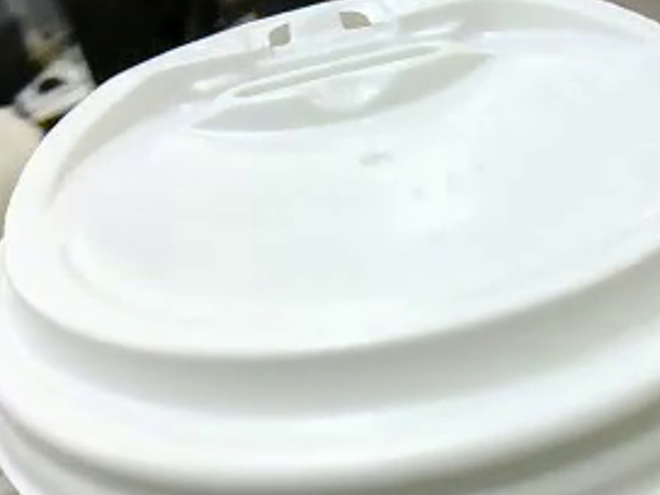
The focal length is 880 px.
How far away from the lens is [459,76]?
0.307 ft

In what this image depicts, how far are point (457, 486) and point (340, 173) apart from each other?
0.033 m

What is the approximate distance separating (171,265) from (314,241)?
0.041 feet

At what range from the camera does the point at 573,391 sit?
0.059m

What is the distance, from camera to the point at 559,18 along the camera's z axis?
99 mm

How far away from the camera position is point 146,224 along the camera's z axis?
0.263 ft

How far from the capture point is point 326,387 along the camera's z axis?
6.1cm

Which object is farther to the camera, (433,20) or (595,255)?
(433,20)

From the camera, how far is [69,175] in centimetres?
9.1

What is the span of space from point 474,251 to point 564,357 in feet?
0.036

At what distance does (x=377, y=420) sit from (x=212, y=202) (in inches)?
1.18

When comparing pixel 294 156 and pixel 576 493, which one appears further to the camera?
pixel 294 156

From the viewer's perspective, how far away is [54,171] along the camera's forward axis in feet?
0.298

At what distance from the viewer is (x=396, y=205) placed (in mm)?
74

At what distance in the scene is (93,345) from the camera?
67mm

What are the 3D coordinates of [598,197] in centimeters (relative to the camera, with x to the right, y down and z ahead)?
(2.1, -0.4, 6.8)

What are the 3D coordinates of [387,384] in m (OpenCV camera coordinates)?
(0.004, 0.009, 0.060)

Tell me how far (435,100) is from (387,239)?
2.5cm

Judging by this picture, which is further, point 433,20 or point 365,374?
point 433,20

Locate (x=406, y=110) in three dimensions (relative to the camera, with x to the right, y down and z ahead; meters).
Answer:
(0.008, -0.014, 0.089)
